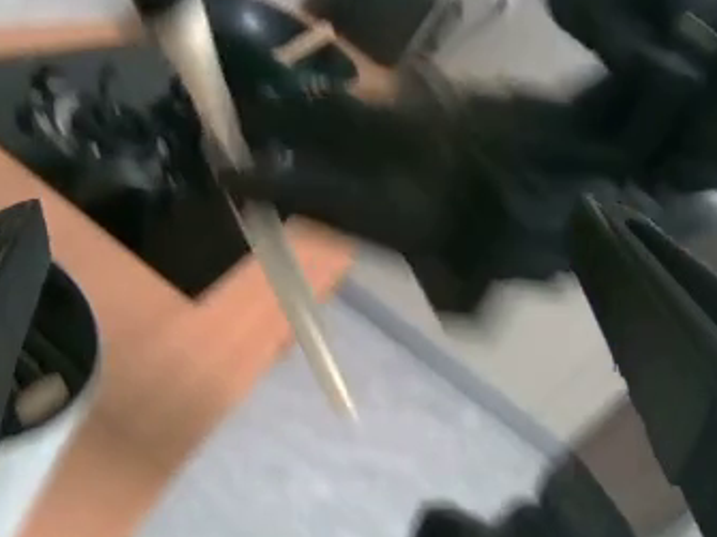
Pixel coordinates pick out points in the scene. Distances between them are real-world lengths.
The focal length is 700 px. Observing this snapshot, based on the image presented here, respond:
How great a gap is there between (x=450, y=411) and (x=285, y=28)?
146.6 cm

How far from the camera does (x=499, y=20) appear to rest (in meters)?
1.98

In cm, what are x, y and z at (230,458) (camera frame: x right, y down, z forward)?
(-31.0, 45.5, 164.4)

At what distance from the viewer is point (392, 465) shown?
1998 mm

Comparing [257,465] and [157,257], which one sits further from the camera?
[257,465]

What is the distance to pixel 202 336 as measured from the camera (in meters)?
0.67

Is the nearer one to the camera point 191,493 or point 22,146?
point 22,146

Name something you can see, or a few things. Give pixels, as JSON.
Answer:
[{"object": "utensil", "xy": [187, 33]}]

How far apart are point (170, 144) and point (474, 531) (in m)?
0.61

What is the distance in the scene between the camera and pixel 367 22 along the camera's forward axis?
177.0 centimetres

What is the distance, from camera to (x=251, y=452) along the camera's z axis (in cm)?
170.0

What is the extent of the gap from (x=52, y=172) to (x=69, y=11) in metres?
0.42

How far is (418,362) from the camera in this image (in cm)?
233.6

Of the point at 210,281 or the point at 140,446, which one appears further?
the point at 210,281

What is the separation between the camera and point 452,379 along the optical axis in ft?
7.61

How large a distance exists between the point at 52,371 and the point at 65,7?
2.954 feet

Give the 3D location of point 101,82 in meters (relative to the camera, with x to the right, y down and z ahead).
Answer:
(-0.363, -0.263, 0.935)

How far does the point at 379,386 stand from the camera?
216.0 centimetres
